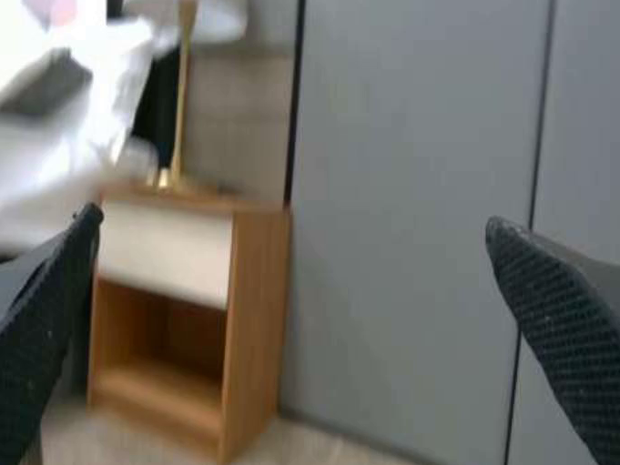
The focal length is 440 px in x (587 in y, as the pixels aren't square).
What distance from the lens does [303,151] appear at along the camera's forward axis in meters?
1.123

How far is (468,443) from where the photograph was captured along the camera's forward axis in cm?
100.5

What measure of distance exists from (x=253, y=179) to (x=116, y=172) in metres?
0.346

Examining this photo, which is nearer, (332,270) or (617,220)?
(617,220)

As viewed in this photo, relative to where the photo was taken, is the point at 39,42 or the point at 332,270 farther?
the point at 332,270

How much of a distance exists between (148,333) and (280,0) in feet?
2.462

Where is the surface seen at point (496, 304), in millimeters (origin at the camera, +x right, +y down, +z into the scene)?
(388, 114, 978)

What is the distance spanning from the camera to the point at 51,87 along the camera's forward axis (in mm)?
960

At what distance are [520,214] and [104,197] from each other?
89.7 cm

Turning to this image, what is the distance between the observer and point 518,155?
3.153 feet

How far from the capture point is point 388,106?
1.051 m

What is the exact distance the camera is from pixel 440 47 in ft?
3.315

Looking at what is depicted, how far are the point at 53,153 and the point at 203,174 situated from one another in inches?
16.32

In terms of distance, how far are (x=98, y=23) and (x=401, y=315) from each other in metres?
1.057

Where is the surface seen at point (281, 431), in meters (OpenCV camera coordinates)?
(-0.071, 0.363, 1.073)

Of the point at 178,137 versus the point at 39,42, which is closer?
the point at 39,42

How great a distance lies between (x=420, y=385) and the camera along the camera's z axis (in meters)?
1.039

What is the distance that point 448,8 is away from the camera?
100.2 centimetres

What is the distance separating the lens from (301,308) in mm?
1134

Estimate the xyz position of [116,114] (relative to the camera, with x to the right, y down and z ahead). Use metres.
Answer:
(-0.497, -0.229, 1.095)

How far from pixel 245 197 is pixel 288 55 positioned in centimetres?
29.6
